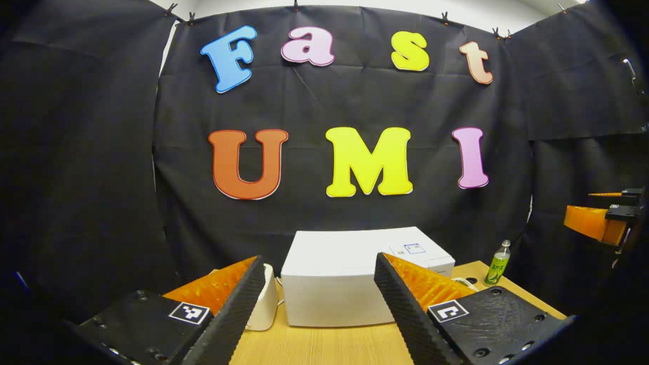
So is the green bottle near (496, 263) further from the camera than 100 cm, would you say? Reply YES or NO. NO
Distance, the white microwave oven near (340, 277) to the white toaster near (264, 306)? ~20.9 cm
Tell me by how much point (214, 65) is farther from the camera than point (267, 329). ~27.0 cm
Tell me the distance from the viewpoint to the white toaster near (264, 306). ~44.9 cm
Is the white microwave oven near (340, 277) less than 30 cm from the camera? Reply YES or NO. NO
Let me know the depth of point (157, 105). ~69.4 cm
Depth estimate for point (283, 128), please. ~79.2 cm
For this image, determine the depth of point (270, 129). ~78.6 cm
